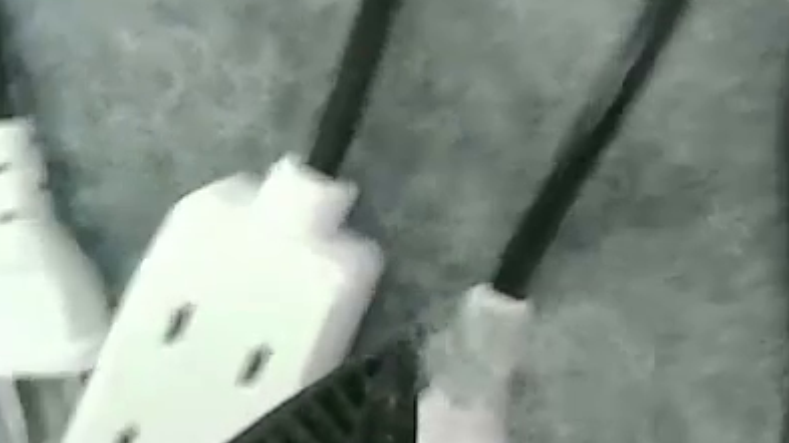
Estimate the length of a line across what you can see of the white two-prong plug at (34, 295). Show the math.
Real size ≈ 3.6 cm
Edge pixels: (31, 380), (40, 154)
Size in pixels = √((40 - 31)² + (380 - 154)²) = 226 px
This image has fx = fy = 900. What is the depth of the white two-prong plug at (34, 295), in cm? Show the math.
Depth = focal length · real size / size in pixels = 900 · 3.6 / 226 = 14.3 cm
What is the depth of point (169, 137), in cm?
13.7
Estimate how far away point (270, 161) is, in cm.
13.6
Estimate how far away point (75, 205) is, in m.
0.143
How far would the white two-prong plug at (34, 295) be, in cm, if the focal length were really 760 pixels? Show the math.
Depth = focal length · real size / size in pixels = 760 · 3.6 / 226 = 12.1 cm
